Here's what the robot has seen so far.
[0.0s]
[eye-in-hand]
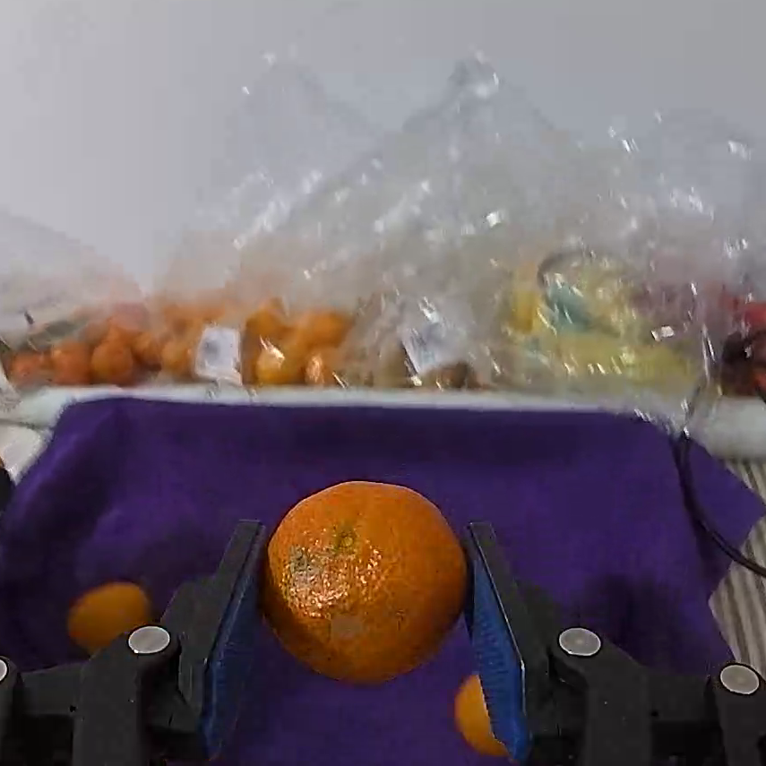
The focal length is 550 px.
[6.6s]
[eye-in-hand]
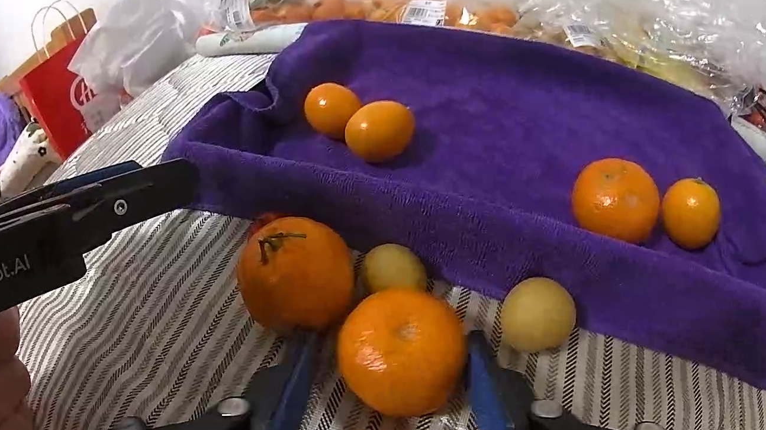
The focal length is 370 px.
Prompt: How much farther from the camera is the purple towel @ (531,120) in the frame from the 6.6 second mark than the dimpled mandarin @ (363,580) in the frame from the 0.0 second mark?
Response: 123 millimeters

